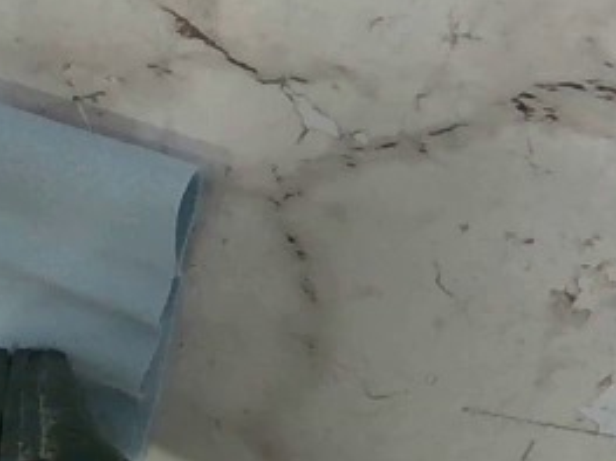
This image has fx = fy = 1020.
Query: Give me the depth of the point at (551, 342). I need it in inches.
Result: It's roughly 5.0 inches from the lens.
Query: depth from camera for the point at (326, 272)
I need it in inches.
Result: It's about 5.1 inches away.
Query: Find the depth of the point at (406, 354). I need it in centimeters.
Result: The depth is 13.2 centimeters.
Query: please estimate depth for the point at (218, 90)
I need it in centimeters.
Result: 12.1 centimeters or so.
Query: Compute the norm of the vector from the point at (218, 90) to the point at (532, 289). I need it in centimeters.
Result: Just about 4.2 centimeters.
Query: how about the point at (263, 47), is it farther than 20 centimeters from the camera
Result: no
